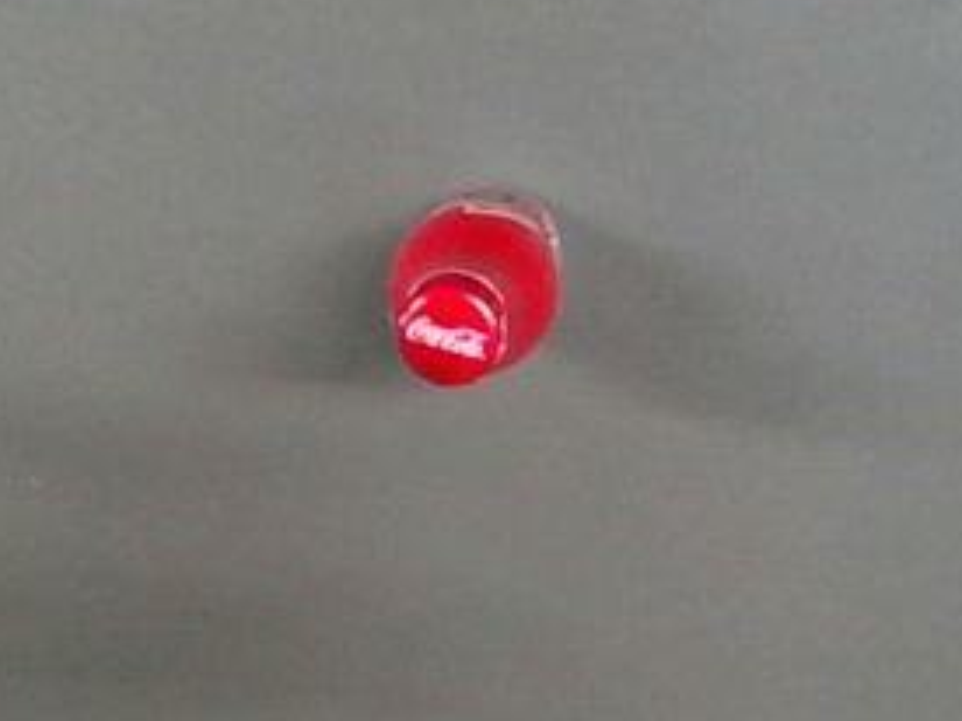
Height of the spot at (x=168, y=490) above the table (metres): 0.000
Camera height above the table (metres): 0.517
